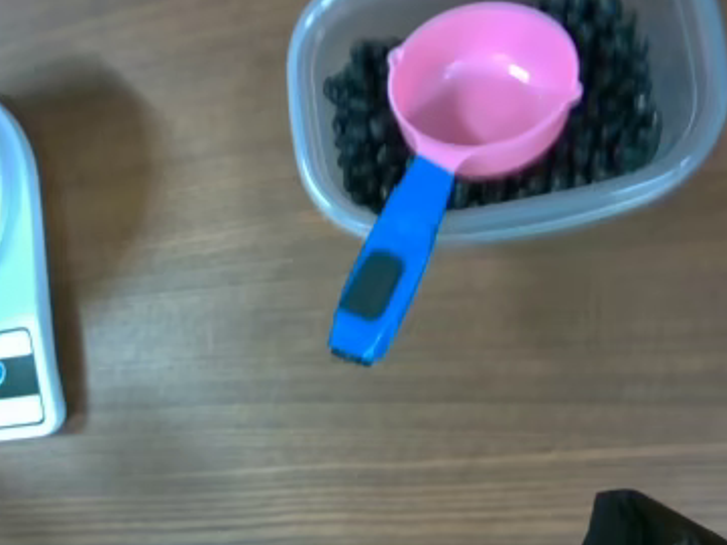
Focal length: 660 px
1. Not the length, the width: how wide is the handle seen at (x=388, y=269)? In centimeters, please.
My estimate is 2.4 cm.
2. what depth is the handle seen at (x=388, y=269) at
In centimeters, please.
Maybe 24.2 cm.
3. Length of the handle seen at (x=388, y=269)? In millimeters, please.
I'd say 82 mm.
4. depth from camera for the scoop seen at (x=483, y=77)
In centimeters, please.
It's 29.2 cm away.
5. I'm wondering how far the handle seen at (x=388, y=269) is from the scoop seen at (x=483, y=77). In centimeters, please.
About 11.2 cm apart.
